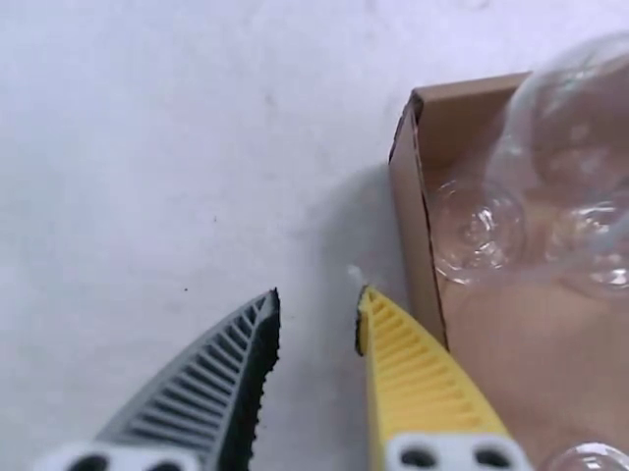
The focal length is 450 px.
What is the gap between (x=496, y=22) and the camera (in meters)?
0.165

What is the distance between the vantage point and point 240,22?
0.165 metres

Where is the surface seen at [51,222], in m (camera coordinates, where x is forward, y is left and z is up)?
(0.154, 0.087, 0.003)

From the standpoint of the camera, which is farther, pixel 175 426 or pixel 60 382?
pixel 60 382

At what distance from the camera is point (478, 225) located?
0.149 m

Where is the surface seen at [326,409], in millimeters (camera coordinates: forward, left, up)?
(145, -7, -58)

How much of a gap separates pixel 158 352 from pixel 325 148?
0.293ft

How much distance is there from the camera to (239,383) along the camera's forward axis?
9.2 centimetres

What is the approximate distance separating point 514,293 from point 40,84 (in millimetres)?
179

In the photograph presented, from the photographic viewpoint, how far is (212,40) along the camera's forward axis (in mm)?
164

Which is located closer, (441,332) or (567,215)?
(441,332)

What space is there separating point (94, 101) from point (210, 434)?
0.423ft

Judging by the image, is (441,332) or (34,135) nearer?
(441,332)

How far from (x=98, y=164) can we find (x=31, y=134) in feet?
0.087

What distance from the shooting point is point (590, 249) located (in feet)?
0.485

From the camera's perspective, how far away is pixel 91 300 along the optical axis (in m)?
0.150

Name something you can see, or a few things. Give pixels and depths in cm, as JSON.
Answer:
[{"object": "cardboard box", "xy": [418, 226], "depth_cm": 11.7}]

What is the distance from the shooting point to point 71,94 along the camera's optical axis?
0.160 metres
